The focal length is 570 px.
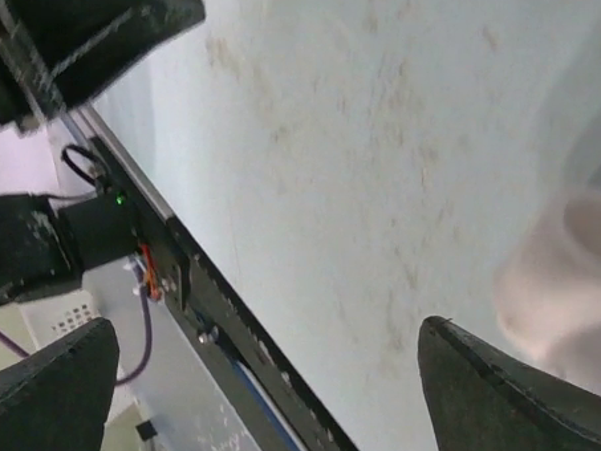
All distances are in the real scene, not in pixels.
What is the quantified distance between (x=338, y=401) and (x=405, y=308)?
0.106 m

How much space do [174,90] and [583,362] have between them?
305mm

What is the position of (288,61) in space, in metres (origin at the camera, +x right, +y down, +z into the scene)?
(-0.006, -0.073, 0.260)

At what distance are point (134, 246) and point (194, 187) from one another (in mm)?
143

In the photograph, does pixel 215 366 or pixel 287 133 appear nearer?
pixel 287 133

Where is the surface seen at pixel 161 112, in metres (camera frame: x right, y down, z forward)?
(-0.100, -0.080, 0.406)

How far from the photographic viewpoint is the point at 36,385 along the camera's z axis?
0.096 m

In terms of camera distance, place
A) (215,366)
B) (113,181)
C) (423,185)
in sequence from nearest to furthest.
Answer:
(423,185) → (215,366) → (113,181)

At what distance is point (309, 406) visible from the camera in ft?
1.191

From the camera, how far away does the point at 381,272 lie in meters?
0.254

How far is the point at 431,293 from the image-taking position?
0.232 metres

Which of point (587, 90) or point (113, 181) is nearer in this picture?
point (587, 90)

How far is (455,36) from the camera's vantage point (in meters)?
0.183

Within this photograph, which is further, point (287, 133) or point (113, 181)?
point (113, 181)

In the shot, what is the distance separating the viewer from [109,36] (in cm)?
23.3

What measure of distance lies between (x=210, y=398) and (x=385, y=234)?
0.356 m

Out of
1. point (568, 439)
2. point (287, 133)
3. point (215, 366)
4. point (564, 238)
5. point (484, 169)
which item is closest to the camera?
point (568, 439)

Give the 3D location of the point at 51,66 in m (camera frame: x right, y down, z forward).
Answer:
(-0.097, -0.061, 0.219)

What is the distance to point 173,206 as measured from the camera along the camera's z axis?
452 mm

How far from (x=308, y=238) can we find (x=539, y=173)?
0.140 m

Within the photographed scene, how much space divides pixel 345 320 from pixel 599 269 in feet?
0.562

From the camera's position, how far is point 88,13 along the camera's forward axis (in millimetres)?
221

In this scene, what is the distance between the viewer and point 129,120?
47.2cm
